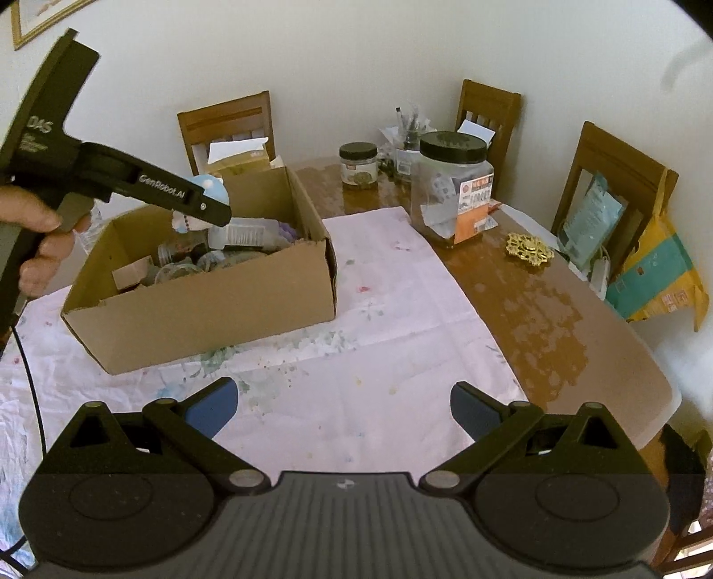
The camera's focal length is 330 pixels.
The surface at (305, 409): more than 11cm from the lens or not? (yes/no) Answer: Yes.
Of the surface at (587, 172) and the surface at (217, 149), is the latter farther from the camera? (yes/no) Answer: No.
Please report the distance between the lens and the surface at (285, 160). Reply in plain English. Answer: The distance between the lens and the surface at (285, 160) is 130.1cm.
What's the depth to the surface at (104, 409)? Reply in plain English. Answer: The camera is separated from the surface at (104, 409) by 7.1cm.
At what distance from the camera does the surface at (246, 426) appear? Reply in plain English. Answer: The image puts the surface at (246, 426) at a depth of 26.7cm.
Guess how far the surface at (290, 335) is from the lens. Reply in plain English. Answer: The surface at (290, 335) lies at roughly 33.9cm from the camera.
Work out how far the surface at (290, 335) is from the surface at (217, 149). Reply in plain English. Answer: The vector from the surface at (290, 335) to the surface at (217, 149) has a length of 48.7cm.
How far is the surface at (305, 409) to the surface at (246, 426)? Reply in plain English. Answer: The actual distance between the surface at (305, 409) and the surface at (246, 426) is close to 5.4cm.
